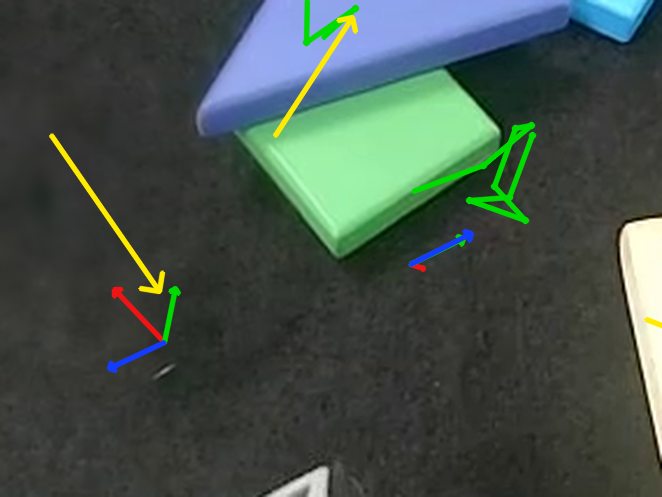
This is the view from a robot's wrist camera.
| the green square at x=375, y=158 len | 0.035 meters. |
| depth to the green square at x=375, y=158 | 0.176 meters. |
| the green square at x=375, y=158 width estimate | 0.023 meters. |
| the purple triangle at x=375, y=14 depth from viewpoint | 0.175 meters. |
